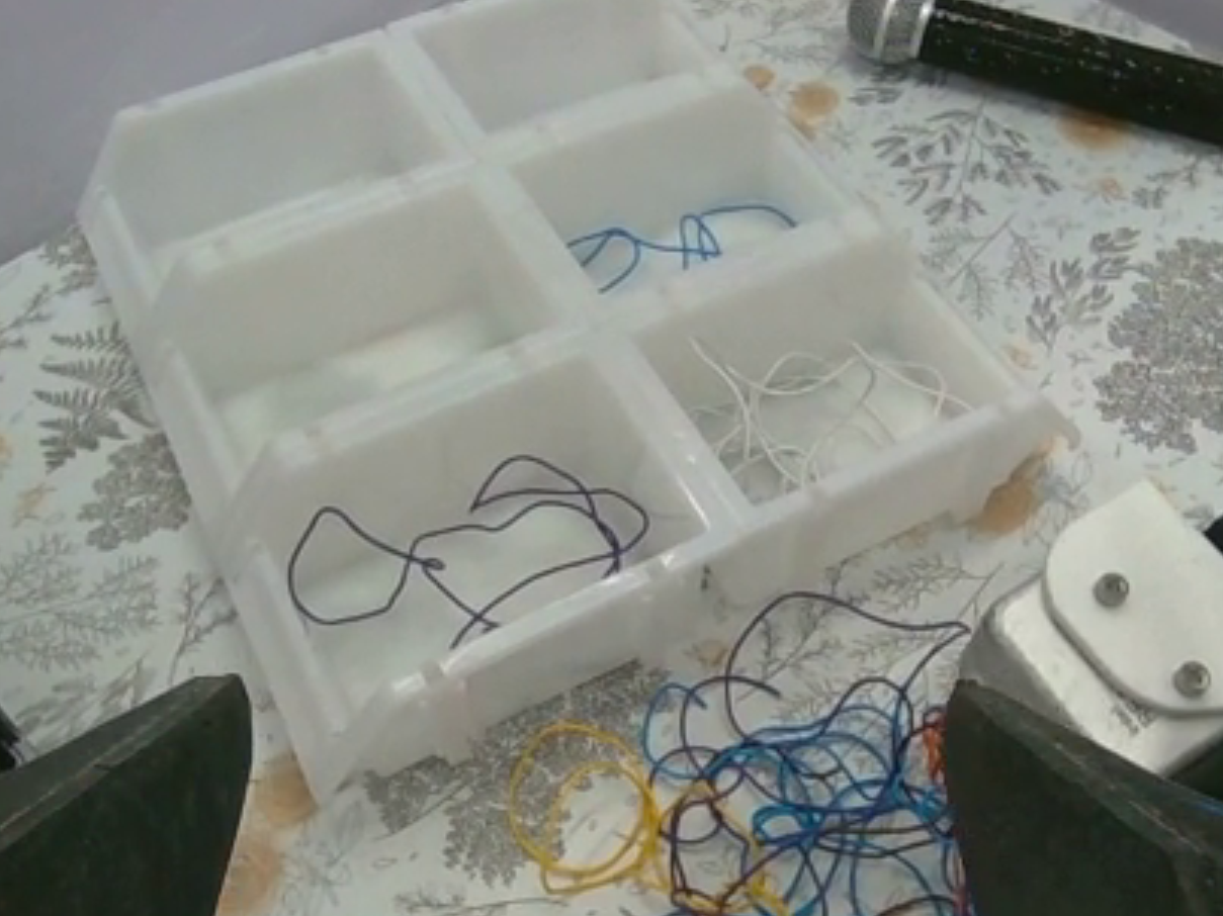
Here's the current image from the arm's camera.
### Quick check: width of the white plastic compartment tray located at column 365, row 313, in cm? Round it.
Maybe 33 cm.

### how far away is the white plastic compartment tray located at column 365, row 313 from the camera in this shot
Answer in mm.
It's about 582 mm away.

